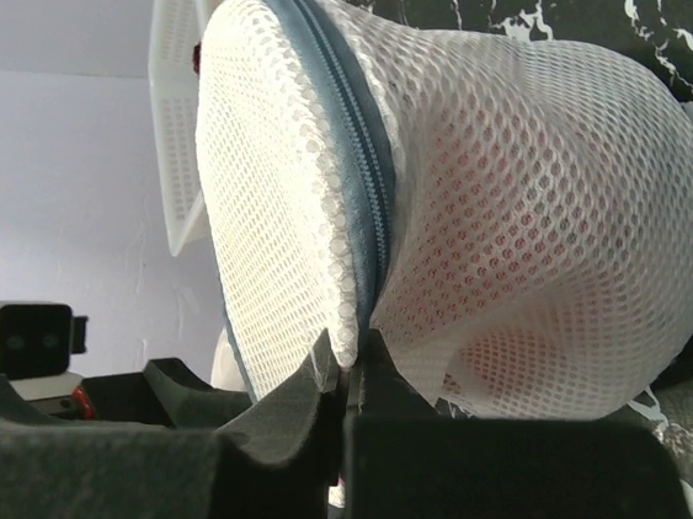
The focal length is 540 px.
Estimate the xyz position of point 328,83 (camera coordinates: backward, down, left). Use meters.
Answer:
(-0.110, -0.036, 0.004)

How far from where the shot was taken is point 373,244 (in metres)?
0.107

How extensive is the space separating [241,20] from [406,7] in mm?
239

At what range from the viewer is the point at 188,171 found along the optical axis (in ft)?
2.301

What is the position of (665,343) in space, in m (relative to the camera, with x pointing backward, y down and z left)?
(-0.152, 0.025, -0.095)

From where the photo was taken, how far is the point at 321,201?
10.5cm

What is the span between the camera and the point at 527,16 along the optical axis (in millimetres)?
247

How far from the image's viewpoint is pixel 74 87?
35.12 inches

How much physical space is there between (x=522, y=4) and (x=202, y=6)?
0.359 m

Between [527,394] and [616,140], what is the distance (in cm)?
7.7

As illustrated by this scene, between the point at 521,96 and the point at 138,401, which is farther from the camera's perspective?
the point at 138,401

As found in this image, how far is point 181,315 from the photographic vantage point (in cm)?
85.8

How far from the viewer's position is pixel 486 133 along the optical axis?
0.395 ft

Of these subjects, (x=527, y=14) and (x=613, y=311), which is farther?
(x=527, y=14)

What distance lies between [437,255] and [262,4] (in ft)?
0.233

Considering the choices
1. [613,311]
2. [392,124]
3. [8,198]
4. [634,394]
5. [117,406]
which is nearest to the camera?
[392,124]

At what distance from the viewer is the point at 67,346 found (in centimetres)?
31.5

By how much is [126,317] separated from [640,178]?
2.664 feet

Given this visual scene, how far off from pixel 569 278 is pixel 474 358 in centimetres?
3.6

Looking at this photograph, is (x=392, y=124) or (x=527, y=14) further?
(x=527, y=14)

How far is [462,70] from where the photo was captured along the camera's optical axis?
120mm

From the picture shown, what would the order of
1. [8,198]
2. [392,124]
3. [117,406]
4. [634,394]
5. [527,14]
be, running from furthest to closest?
1. [8,198]
2. [117,406]
3. [527,14]
4. [634,394]
5. [392,124]

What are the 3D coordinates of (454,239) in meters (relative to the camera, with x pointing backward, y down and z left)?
(-0.122, -0.005, -0.025)
